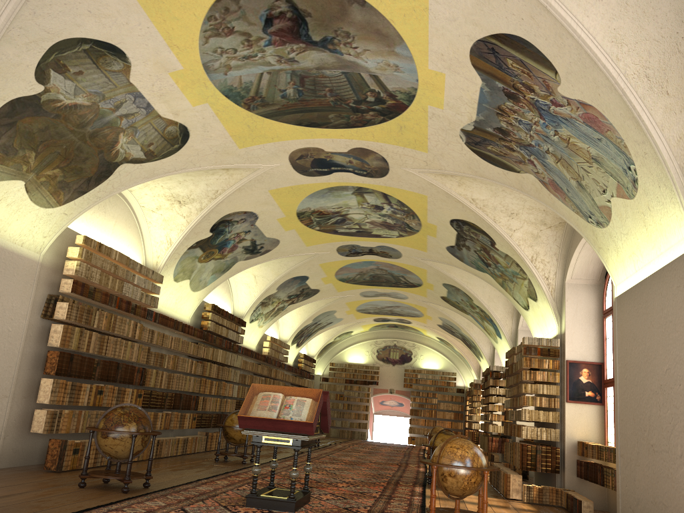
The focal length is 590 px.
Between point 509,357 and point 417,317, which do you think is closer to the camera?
point 509,357

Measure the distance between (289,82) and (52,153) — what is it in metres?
4.53

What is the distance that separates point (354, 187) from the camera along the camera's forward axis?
52.1 ft

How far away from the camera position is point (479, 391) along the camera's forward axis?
29.5 metres

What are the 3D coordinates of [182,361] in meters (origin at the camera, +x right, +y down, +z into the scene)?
(-4.81, 2.82, 17.87)

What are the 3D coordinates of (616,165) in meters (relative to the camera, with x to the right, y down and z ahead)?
(3.96, -1.47, 8.53)

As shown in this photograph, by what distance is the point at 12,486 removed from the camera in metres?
9.50

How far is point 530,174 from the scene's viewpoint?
36.2ft

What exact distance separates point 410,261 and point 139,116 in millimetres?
13035

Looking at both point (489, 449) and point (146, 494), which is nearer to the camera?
point (146, 494)

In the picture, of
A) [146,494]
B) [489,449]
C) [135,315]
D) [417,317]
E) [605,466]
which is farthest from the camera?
[417,317]

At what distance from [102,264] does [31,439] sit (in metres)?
3.91

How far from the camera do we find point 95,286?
13.5m

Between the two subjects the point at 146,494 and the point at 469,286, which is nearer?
the point at 146,494

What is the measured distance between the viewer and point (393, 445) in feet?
115

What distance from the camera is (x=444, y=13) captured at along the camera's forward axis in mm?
8233

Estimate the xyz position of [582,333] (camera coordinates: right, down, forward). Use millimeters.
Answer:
(5846, 1585, 14378)

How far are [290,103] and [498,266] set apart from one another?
836 centimetres

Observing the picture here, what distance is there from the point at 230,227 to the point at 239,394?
8.75 meters

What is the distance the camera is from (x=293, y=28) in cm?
947

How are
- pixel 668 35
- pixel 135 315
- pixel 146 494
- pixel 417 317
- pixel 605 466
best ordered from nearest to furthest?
pixel 668 35, pixel 146 494, pixel 605 466, pixel 135 315, pixel 417 317

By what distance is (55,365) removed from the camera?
39.1 feet

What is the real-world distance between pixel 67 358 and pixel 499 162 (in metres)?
9.55
